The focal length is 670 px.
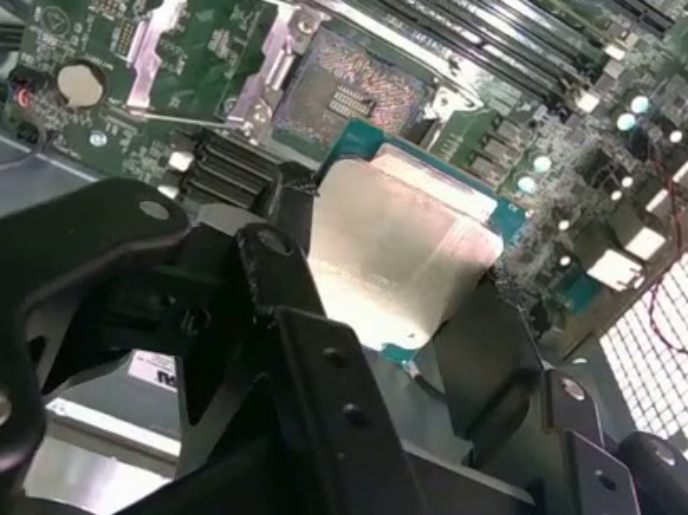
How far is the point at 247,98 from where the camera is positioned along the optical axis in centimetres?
30.4

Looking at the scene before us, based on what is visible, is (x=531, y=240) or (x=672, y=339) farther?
(x=531, y=240)

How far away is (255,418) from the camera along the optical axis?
88mm

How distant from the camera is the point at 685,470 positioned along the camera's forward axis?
10.8cm

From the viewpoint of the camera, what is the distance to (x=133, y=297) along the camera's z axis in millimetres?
99

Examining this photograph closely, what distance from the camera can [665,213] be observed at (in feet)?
1.054

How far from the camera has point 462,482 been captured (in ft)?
0.284

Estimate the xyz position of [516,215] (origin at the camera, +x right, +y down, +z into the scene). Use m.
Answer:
(0.037, -0.009, 0.144)

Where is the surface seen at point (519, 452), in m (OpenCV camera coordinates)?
(0.029, 0.032, 0.107)

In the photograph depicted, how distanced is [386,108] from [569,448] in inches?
9.18

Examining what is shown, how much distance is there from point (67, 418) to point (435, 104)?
7.89 inches

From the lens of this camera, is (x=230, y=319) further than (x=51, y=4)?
No

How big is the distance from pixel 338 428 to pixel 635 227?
0.284m

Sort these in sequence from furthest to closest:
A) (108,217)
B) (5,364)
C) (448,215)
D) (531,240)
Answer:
(531,240)
(448,215)
(108,217)
(5,364)

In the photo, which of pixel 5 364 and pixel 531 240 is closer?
pixel 5 364

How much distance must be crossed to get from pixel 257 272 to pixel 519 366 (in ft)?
0.179

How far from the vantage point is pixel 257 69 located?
303mm

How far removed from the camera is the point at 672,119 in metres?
0.311

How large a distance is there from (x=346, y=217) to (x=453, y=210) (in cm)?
2.3

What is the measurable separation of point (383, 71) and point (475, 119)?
0.165ft

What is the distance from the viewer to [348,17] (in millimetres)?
289

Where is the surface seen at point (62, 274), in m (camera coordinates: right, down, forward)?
(-0.034, 0.002, 0.081)

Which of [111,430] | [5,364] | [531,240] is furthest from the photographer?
[531,240]
